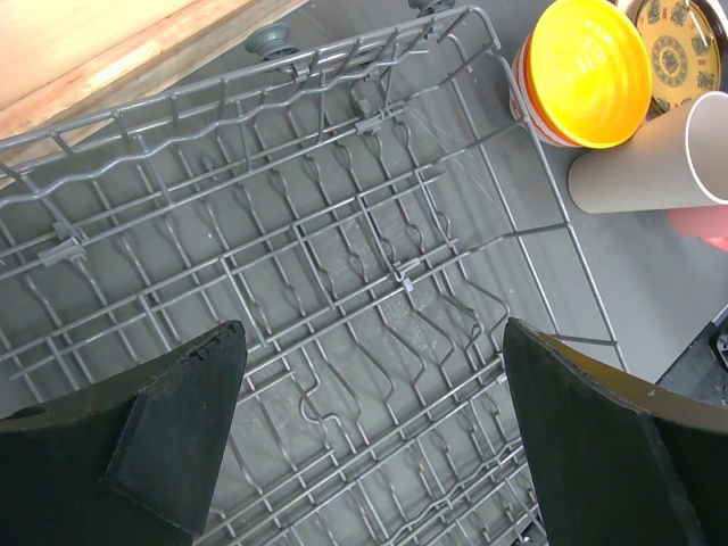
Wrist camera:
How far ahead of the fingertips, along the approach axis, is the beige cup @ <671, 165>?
Around 0.200 meters.

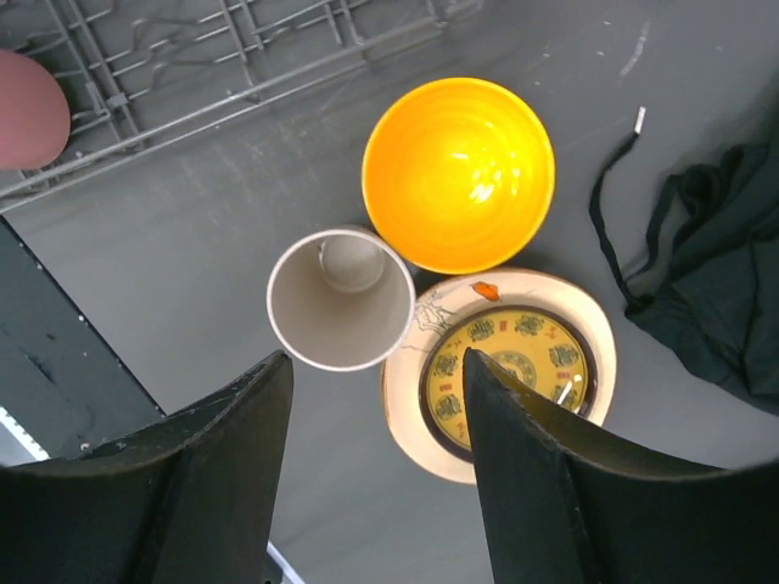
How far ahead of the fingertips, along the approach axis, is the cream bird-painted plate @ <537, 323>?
Around 0.155 meters.

